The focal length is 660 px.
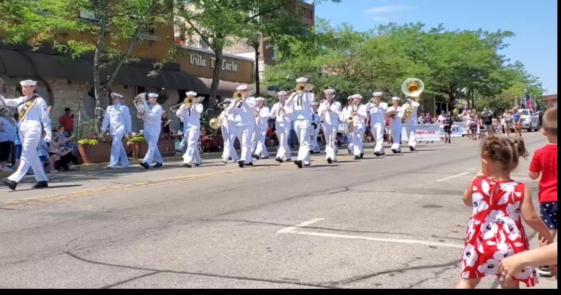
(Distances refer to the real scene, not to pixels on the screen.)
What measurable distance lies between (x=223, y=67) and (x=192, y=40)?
5.45 meters

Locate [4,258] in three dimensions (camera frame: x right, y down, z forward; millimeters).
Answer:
(-2677, 1079, 6302)

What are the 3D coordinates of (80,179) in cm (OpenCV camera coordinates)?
(-432, 69, 1410)

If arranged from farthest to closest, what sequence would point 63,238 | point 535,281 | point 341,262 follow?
point 63,238 → point 341,262 → point 535,281

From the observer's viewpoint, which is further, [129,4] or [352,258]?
[129,4]

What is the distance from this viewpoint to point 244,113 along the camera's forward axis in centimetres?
1742

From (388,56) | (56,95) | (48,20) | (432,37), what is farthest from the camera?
(432,37)

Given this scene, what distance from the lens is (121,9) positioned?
2007 cm

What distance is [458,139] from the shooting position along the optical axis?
35793 mm

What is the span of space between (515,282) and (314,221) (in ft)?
14.7

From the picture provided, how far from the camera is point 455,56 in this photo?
48.1 metres

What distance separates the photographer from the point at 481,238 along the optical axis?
161 inches

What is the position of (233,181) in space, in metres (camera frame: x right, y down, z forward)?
(-0.94, 0.67, 12.98)

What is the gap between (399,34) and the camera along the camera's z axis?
4509cm

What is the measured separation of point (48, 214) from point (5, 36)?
12.1 metres

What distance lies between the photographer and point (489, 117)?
1197 inches

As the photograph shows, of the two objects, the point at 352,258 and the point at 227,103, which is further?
the point at 227,103

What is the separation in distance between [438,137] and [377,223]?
2507 centimetres

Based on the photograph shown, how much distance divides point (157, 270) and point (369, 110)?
15.8 metres

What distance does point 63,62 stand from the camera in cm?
2227

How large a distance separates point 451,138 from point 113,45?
67.3 feet

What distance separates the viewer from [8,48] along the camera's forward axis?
2060 cm

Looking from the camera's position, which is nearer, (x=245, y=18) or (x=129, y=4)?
(x=129, y=4)
